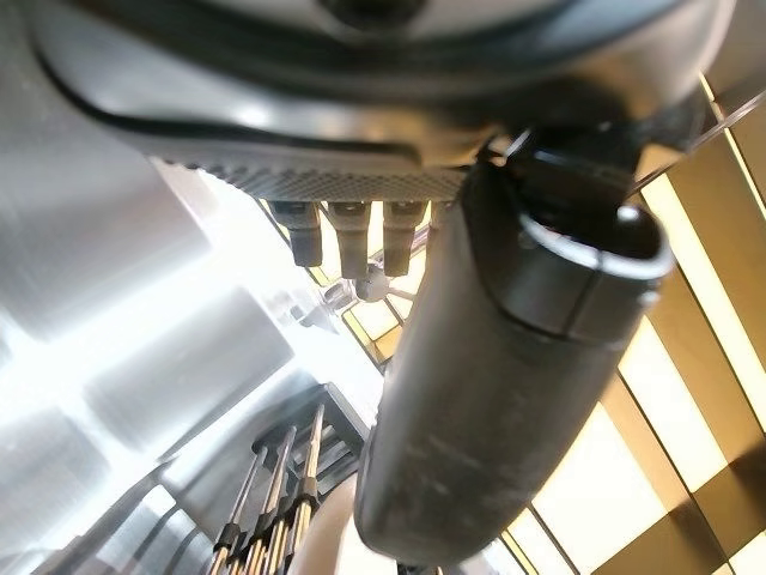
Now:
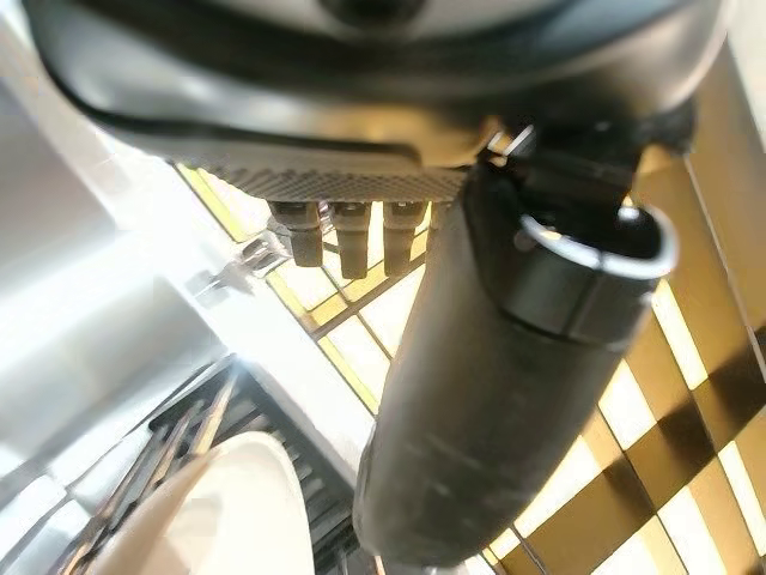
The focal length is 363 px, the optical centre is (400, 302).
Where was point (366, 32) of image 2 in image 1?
on the gripper
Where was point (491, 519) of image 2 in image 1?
on the gripper
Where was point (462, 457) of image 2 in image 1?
on the gripper
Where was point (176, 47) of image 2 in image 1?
on the gripper
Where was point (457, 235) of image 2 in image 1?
on the gripper
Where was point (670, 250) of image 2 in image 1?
on the gripper
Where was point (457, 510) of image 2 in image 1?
on the gripper
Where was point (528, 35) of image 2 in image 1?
on the gripper
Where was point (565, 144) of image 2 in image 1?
on the gripper
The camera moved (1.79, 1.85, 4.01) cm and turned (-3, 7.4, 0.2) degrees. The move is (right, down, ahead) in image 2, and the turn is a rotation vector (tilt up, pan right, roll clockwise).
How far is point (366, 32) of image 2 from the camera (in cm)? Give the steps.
In image 1: it moves with the camera, so can't triangulate
Depth by eye ≈ 4.0 cm
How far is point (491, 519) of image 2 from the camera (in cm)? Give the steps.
In image 1: it moves with the camera, so can't triangulate
Depth by eye ≈ 6.8 cm
